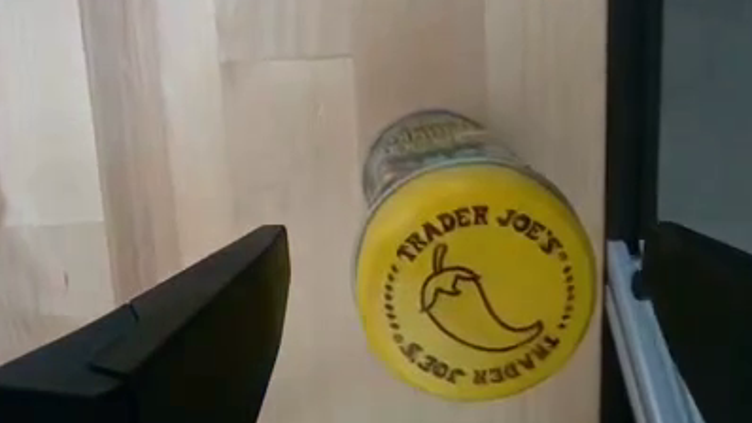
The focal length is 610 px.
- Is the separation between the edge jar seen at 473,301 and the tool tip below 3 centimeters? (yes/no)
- Yes
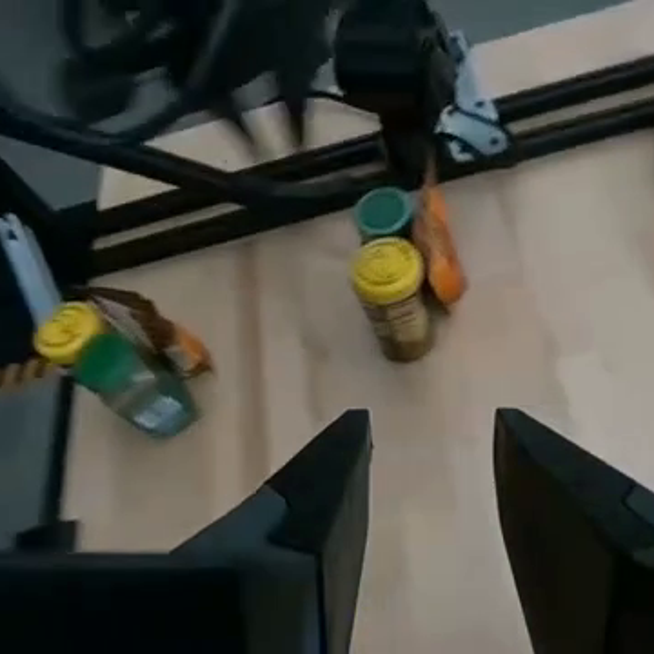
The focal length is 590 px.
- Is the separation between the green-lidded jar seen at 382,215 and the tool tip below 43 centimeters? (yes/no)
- Yes
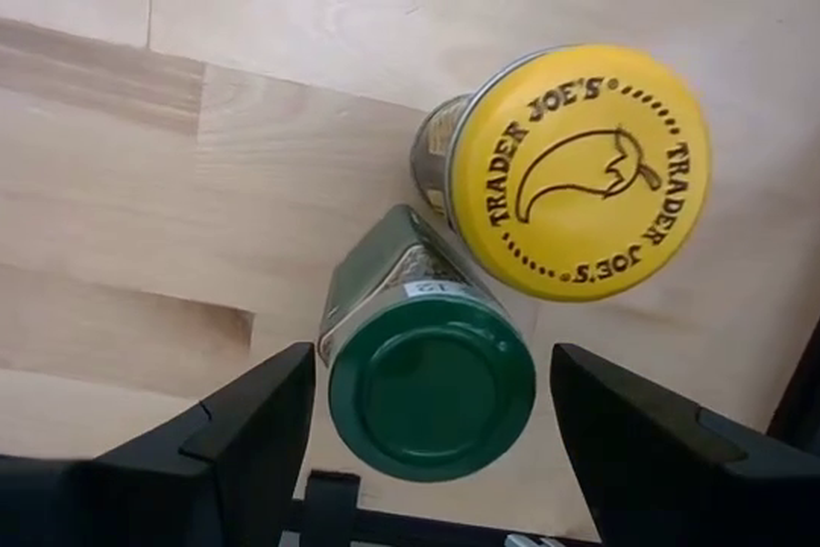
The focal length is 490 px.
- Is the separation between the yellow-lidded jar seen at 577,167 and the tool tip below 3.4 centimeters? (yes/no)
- No
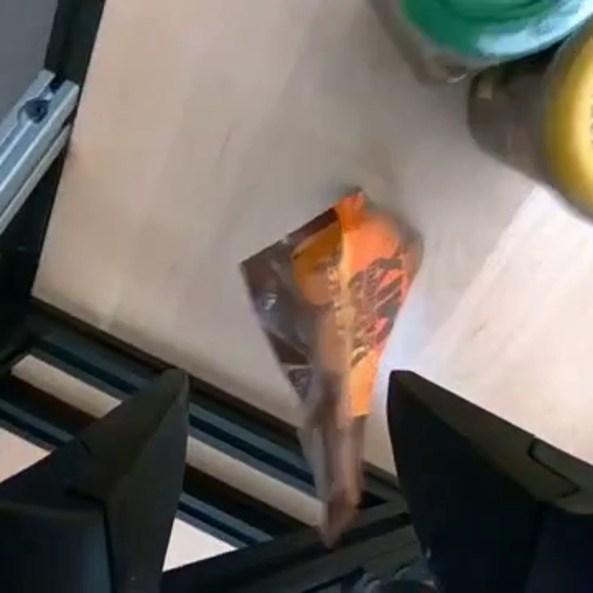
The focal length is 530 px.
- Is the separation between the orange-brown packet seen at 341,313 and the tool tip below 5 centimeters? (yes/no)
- Yes
